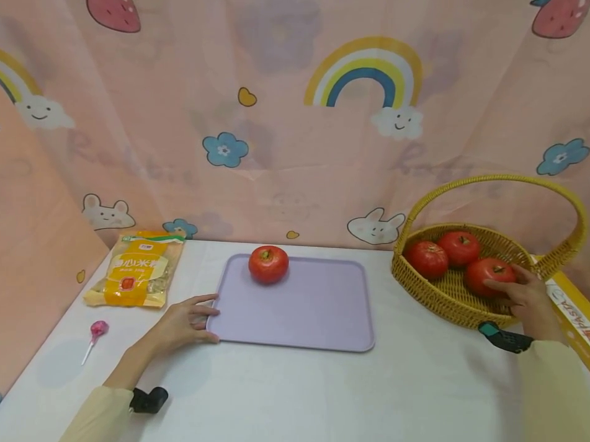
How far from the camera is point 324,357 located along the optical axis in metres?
0.51

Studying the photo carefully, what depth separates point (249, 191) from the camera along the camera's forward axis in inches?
24.80

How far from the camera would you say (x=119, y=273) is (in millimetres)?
580

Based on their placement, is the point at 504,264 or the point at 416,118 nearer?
the point at 416,118

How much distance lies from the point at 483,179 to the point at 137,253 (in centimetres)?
66.7

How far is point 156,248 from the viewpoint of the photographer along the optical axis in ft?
2.18

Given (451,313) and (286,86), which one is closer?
(286,86)

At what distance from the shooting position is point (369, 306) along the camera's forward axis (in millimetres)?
587

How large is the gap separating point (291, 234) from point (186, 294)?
0.27 meters

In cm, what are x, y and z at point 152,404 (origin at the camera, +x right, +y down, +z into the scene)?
(-19.9, 28.5, 41.0)

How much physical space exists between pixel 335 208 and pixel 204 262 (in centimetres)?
32.2

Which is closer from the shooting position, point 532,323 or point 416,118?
point 532,323

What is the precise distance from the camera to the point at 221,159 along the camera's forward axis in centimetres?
57.6

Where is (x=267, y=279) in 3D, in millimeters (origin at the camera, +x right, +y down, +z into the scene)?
(-56, 132, 604)

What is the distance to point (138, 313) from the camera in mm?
563

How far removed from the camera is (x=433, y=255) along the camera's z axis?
1.960ft

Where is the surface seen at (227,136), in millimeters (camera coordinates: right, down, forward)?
(-124, -172, 543)

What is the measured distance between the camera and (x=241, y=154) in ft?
1.86

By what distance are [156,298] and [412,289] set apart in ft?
1.65

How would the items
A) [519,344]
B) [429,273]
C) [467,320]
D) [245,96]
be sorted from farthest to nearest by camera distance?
[429,273] > [467,320] > [245,96] > [519,344]

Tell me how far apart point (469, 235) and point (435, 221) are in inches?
2.86

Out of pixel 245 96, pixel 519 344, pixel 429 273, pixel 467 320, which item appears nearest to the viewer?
pixel 519 344

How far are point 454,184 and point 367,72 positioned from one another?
23.5cm
